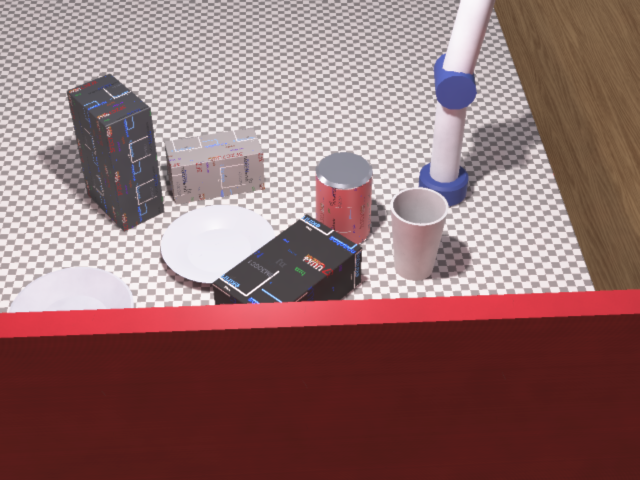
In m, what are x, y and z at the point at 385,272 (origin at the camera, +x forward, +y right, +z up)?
(1.290, 0.085, -0.042)

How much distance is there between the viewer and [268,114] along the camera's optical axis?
1.545 meters

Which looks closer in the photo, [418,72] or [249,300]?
[249,300]

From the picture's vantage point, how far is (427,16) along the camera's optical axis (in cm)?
176.4

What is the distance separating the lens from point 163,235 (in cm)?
131.4

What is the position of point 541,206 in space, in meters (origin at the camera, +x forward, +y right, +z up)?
(1.387, 0.310, 0.047)

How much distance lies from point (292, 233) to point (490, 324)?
67.3cm

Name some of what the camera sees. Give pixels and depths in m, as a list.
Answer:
- box [294, 268]: 1.203 m
- cup [415, 237]: 1.216 m

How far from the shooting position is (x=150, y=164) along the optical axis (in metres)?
1.308

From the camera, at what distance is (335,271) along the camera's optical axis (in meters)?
1.208

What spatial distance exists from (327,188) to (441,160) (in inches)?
7.23

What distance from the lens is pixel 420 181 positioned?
138.3 centimetres

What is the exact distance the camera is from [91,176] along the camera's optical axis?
1.351 metres

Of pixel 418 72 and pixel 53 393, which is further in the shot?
pixel 418 72

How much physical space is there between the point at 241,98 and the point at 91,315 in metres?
1.022

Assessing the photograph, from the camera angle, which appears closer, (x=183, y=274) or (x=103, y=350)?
(x=103, y=350)

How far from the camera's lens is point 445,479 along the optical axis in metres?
0.703

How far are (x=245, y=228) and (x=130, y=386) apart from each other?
732 millimetres
